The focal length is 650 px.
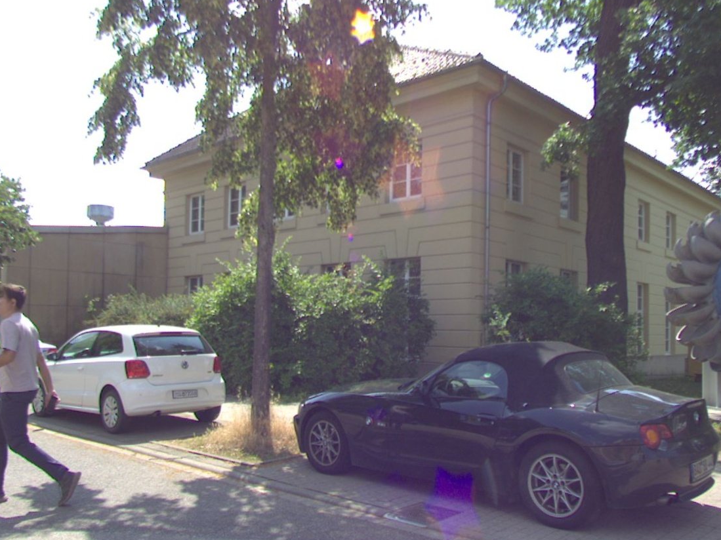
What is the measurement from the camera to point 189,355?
908cm

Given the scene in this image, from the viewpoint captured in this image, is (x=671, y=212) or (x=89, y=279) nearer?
(x=89, y=279)

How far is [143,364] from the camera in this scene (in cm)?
863

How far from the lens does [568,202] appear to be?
848 inches

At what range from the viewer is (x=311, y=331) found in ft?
44.0

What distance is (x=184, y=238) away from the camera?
2571cm

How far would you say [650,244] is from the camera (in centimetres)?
2609

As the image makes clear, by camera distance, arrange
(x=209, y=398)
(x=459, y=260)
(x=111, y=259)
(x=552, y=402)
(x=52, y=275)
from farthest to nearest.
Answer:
(x=111, y=259) > (x=52, y=275) > (x=459, y=260) > (x=209, y=398) > (x=552, y=402)

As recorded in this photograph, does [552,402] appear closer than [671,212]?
Yes

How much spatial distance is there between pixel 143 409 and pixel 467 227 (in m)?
10.3

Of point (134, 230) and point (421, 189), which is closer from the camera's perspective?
point (421, 189)

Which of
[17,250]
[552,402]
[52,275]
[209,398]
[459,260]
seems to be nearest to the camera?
[552,402]

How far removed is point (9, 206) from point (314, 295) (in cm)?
1033

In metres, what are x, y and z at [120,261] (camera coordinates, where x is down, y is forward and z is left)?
(-0.30, 25.01, 9.17)

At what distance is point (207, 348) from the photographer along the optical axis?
30.9ft

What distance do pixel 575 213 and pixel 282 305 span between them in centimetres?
1167

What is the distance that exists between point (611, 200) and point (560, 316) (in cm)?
572

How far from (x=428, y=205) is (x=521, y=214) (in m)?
2.83

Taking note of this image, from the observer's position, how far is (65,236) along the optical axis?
927 inches

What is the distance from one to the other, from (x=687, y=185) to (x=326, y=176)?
23735 millimetres

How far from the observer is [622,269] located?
16970 mm

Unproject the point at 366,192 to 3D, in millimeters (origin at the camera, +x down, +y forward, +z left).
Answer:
(-1092, 9648, -88)

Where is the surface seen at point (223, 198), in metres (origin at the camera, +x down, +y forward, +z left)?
(-2.54, 24.10, 5.03)
